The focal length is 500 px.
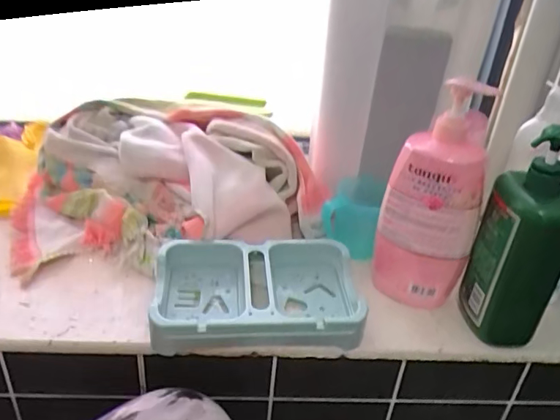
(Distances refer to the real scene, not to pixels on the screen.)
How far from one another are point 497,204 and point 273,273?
0.935 feet

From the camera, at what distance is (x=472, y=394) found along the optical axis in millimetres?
608

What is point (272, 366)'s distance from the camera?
22.47 inches

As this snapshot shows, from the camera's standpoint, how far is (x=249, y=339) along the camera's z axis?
53.7 centimetres

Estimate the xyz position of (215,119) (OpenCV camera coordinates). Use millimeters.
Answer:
(-98, -137, 754)

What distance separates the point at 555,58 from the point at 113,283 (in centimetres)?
68.8

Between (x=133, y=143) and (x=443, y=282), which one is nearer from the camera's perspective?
(x=443, y=282)

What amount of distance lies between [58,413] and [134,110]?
17.26 inches

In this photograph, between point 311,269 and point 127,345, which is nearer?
point 127,345

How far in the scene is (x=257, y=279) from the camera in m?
0.641

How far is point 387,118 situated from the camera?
75.4cm

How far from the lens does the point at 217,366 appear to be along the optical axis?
1.846 feet

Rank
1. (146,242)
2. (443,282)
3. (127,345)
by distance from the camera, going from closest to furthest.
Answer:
(127,345) < (443,282) < (146,242)

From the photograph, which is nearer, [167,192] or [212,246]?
[212,246]

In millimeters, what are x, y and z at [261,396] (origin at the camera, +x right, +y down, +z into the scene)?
(-22, 223, 595)

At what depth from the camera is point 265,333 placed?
0.532m

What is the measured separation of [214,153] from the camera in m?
0.715

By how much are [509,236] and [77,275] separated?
51.8 cm

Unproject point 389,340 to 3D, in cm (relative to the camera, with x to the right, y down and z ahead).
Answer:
(12.3, 14.8, 56.4)

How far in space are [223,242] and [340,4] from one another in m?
0.344

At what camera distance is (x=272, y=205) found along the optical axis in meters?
0.688

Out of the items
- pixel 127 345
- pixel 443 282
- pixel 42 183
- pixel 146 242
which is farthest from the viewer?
pixel 42 183

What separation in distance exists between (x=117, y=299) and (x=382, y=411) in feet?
1.166
